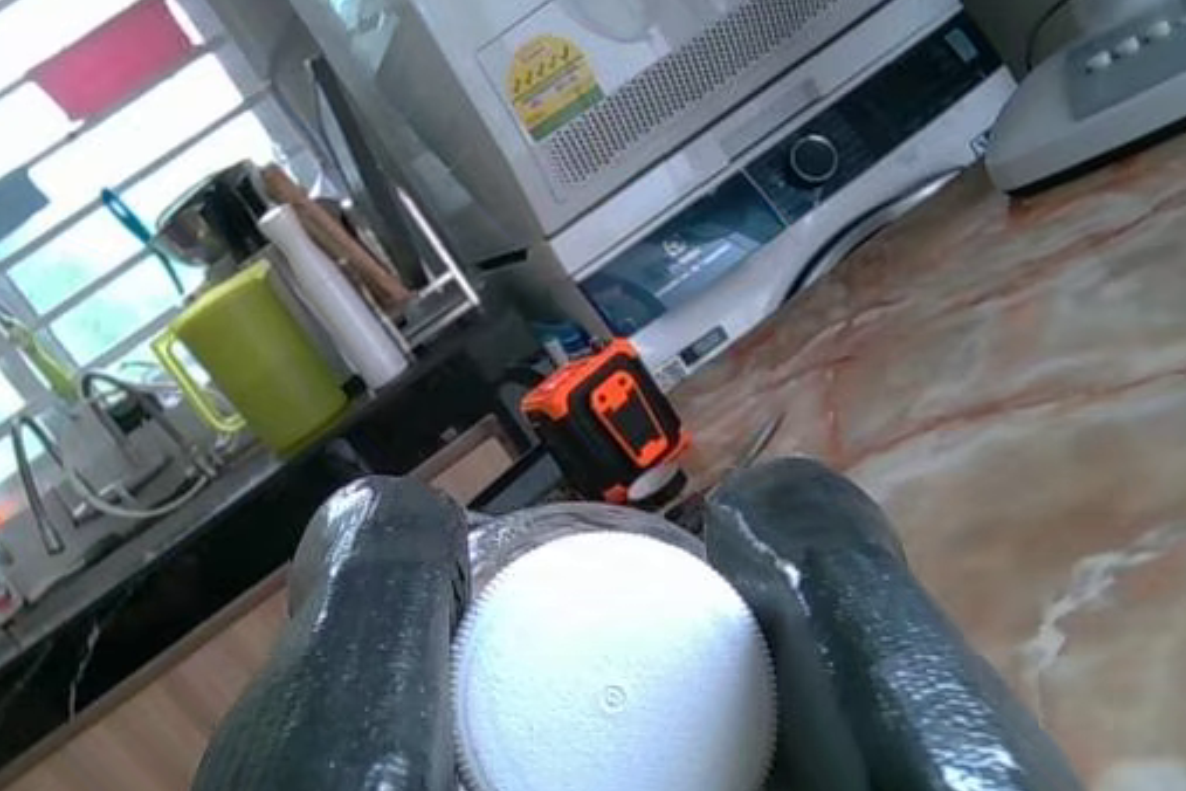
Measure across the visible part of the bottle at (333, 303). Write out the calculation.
True span ≈ 22.2 cm
Opposite edges: (263, 216), (394, 378)
Span in pixels = √((394 − 263)² + (378 − 216)²) = 208 px
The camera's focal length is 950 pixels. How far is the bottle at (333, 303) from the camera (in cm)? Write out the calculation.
Distance = focal length × true span / span in pixels = 950 × 22.2 / 208 = 101.4 cm
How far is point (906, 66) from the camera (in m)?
1.00
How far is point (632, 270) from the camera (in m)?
0.97
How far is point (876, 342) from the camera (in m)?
0.62
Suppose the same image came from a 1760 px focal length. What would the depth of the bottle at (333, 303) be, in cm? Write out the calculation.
Distance = focal length × true span / span in pixels = 1760 × 22.2 / 208 = 187.8 cm
